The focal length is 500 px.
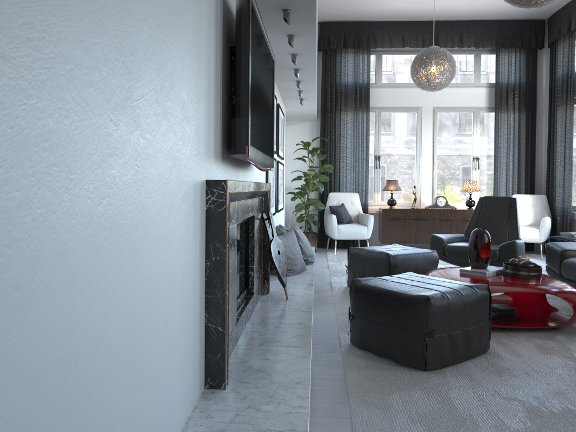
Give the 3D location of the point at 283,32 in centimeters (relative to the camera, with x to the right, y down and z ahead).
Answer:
(-3, -105, 322)

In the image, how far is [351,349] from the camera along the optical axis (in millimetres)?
2748

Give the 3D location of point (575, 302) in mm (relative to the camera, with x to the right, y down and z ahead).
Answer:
(1747, 649, 3027)

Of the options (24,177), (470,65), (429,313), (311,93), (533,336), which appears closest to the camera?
(24,177)

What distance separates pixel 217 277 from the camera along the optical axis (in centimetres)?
181

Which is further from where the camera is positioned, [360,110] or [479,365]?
[360,110]

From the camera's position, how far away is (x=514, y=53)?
7.10 meters

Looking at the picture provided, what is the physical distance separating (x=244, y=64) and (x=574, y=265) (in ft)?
10.5

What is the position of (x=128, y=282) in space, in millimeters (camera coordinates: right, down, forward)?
(-344, 187, 1074)

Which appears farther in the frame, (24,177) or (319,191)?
(319,191)

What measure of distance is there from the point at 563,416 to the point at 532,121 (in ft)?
19.7

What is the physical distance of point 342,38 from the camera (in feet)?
23.5

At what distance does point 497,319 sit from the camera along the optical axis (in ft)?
11.1

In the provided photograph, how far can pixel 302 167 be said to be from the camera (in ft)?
24.3

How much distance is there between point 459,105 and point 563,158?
1.57 metres

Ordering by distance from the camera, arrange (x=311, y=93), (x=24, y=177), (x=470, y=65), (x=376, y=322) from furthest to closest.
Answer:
(x=470, y=65)
(x=311, y=93)
(x=376, y=322)
(x=24, y=177)

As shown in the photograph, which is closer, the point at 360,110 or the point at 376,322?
the point at 376,322

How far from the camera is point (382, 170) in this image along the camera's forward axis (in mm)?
7360

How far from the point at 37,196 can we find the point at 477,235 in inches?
126

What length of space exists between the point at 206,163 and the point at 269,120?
116cm

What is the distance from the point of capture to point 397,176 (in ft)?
24.1

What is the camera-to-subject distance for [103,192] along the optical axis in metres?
0.94

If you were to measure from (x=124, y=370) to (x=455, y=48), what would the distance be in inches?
285
